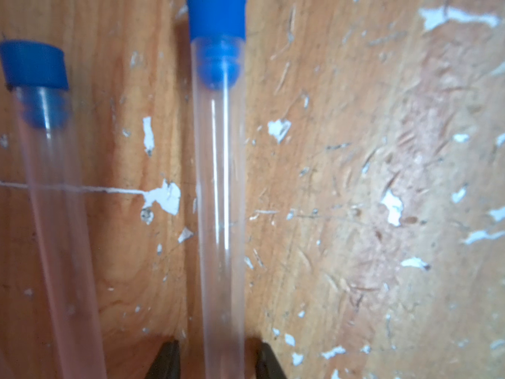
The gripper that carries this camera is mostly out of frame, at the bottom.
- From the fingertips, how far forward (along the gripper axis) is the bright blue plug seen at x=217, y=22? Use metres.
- about 0.021 metres
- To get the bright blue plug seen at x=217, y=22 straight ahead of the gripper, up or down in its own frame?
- up
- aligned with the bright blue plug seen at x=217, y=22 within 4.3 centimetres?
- no
